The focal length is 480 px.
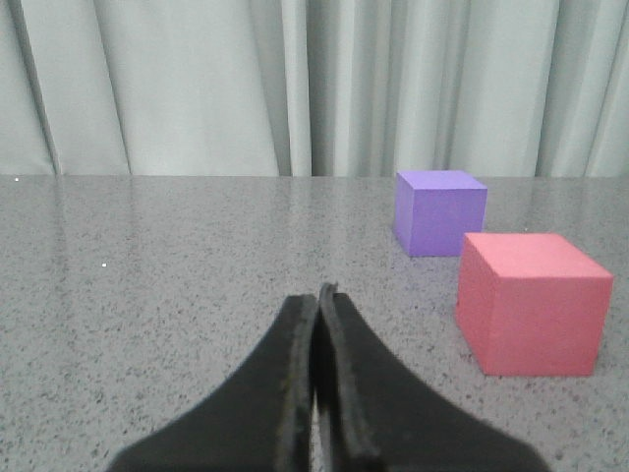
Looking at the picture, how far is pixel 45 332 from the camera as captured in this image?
296mm

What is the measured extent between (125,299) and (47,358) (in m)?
0.070

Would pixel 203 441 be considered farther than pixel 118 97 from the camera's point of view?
No

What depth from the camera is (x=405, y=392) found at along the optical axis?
7.3 cm

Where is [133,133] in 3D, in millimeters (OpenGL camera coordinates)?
(-239, 106, -636)

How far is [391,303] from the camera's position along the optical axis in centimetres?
33.3

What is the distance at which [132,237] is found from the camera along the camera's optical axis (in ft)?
1.455

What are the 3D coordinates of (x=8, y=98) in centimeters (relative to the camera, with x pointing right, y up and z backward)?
(-37.8, 14.2, -59.9)

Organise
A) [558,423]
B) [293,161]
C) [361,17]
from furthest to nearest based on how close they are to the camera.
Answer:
[293,161] > [361,17] > [558,423]

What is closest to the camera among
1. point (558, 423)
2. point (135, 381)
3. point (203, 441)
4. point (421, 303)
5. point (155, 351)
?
point (203, 441)

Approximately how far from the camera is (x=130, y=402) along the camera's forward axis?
23.9 centimetres

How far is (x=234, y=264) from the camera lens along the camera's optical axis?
0.391m

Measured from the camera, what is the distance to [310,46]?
0.632 m

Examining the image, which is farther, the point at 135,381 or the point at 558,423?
the point at 135,381

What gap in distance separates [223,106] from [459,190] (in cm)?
35.2

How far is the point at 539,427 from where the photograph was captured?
0.743 feet

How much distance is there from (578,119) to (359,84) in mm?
292

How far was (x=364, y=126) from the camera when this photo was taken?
663 mm

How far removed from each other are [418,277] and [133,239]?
25.4cm

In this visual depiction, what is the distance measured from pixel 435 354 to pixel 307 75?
44.2 centimetres

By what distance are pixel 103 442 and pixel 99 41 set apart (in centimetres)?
51.3

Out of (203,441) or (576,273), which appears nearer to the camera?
(203,441)

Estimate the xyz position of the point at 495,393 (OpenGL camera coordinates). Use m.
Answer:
(0.092, -0.092, -0.248)
